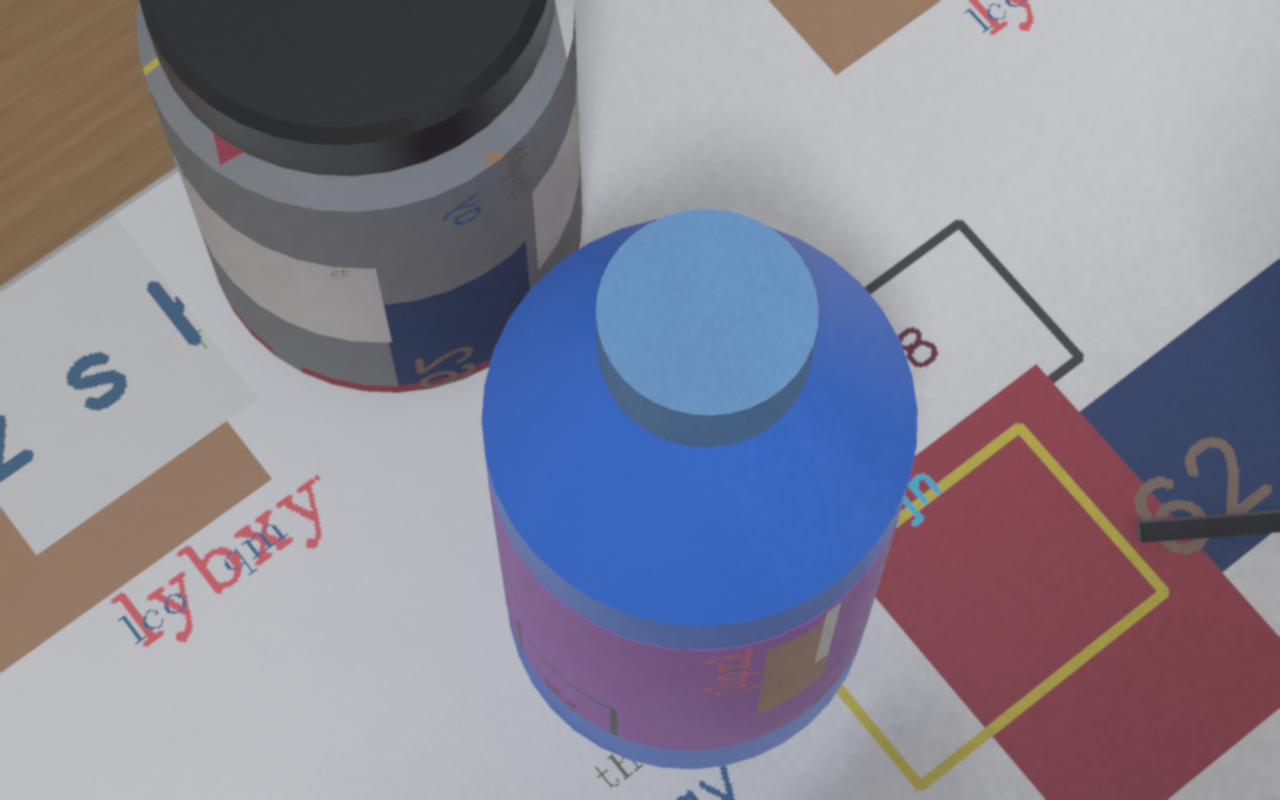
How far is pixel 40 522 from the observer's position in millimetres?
503

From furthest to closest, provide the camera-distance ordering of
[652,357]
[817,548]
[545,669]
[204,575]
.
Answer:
[204,575]
[545,669]
[817,548]
[652,357]

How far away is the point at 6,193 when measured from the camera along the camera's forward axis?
123.3 centimetres

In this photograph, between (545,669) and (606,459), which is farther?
(545,669)

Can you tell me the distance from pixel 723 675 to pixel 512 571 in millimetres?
37

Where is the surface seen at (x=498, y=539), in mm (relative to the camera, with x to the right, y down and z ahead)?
(-22, 22, 440)

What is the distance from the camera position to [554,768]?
488 millimetres

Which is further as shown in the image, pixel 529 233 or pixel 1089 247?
pixel 1089 247

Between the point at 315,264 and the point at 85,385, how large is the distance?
0.265ft

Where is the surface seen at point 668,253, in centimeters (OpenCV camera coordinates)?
(0.4, -2.0, 37.5)

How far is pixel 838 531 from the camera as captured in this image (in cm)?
39.9

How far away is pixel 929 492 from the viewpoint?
1.660 ft

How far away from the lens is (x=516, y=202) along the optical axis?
17.84 inches

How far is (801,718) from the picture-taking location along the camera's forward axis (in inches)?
18.91

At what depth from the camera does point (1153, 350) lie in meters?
0.516

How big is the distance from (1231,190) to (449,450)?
0.157 m

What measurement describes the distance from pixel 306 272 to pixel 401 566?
0.226 ft
